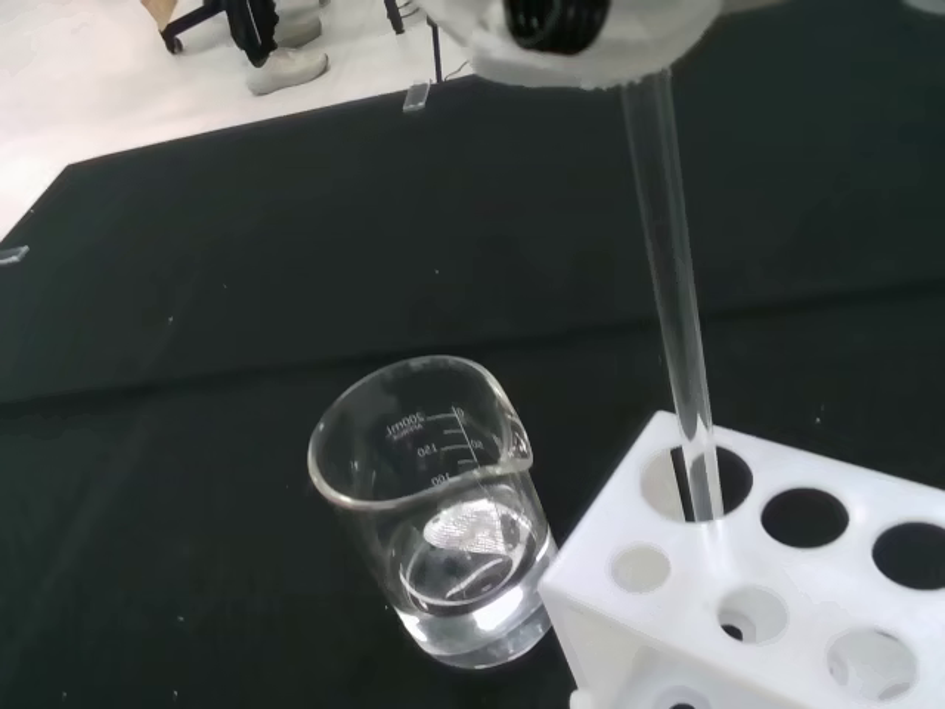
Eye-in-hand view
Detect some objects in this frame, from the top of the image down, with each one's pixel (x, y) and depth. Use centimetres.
1. glass beaker: [425, 461], 34.3 cm
2. white test tube rack: [648, 607], 23.0 cm

